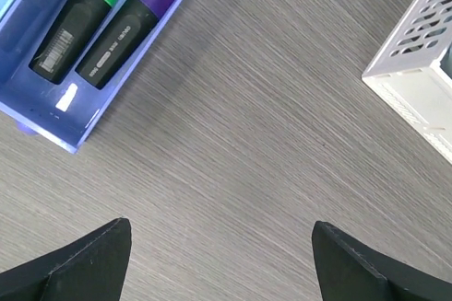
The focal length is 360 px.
Q1. Lateral shift needed to align the end effector with the white rack @ (406, 75)? Answer in cm.
A1. Roughly 15.1 centimeters to the right.

Q2. What's the approach-axis offset to the white rack @ (406, 75) from the fingertips? Answer in cm.
A2. 17.8 centimeters forward.

